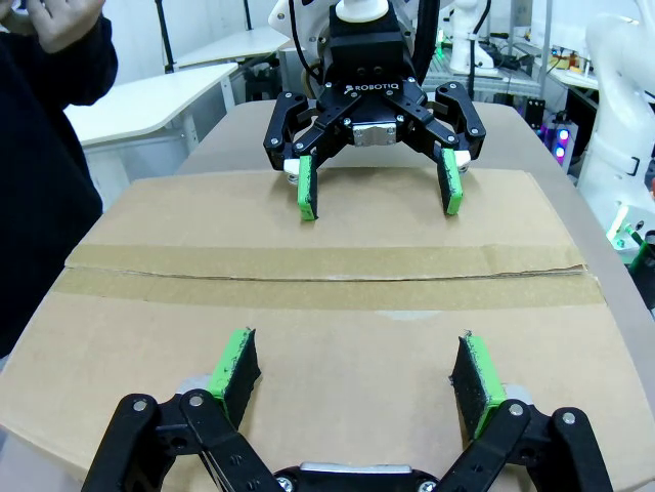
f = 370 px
sensor-to-spot at pixel (51, 259) distance - 27.8 cm
foreground pick, the spot at pixel (341, 259) vs the spot at pixel (616, 181) - the spot at pixel (341, 259)
depth reading for the spot at pixel (124, 22) - 146.0 cm
depth of the spot at pixel (425, 203) - 24.7 cm
less depth (the spot at pixel (554, 113) vs the spot at pixel (607, 177)) - the spot at pixel (607, 177)
the spot at pixel (341, 259) to the spot at pixel (124, 22) straight line - 202.7 cm
